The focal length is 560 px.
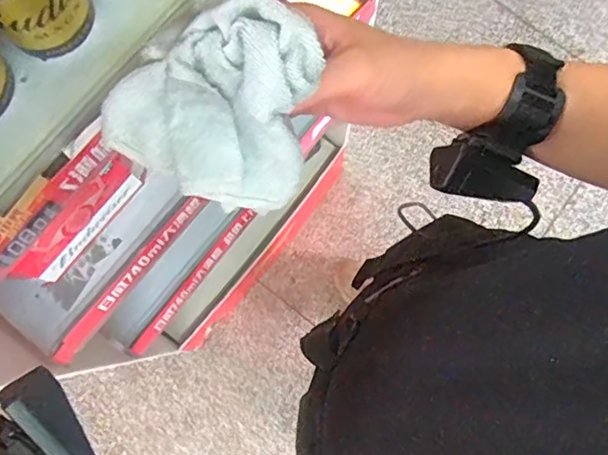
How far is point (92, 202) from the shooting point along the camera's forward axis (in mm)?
595

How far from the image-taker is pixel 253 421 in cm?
138.7

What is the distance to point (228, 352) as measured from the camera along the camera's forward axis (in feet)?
4.612

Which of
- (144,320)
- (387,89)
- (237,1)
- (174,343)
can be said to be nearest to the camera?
(237,1)

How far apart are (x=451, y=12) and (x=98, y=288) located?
4.313 ft

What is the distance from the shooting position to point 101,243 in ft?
2.203

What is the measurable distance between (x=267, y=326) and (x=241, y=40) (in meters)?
1.200

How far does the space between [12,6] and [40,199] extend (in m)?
0.127

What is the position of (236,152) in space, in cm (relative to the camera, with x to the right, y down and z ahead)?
(-3.9, -4.4, 32.6)

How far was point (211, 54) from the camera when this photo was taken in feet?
0.910

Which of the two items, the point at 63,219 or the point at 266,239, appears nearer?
the point at 63,219

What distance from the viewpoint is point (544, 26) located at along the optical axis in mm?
1583

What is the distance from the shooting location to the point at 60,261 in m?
0.627

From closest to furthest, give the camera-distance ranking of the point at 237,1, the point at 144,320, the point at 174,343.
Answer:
the point at 237,1 → the point at 144,320 → the point at 174,343

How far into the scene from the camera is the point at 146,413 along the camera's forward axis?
1.389 m

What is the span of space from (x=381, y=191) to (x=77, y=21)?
1.134m

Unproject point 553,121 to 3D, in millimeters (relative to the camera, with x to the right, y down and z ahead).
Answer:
(153, -65, 339)

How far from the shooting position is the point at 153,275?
36.23 inches

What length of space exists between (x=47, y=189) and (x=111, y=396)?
1.133 m

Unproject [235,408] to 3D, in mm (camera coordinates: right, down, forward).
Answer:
(-172, 454, 1390)

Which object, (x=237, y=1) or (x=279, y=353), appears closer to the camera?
(x=237, y=1)

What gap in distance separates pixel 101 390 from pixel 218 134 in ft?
4.100

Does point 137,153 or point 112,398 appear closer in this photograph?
point 137,153
